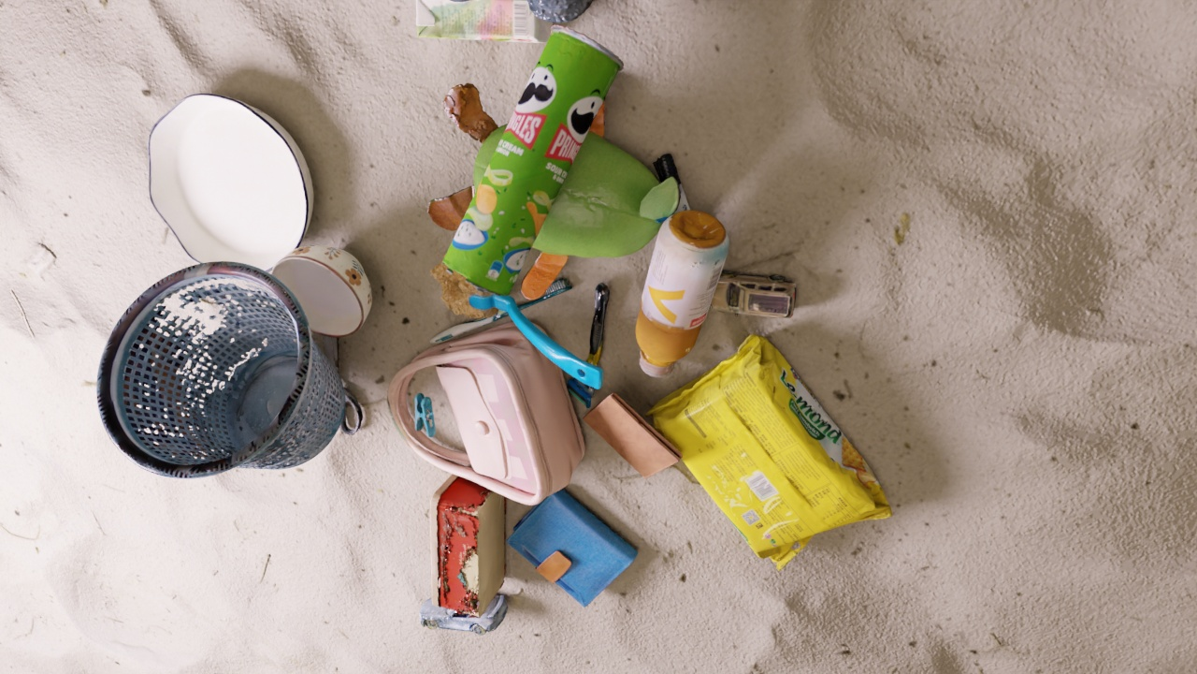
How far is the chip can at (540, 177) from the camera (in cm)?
76.8
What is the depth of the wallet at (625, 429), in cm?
93.1
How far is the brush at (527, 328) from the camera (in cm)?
88.0
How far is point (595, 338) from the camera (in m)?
0.93
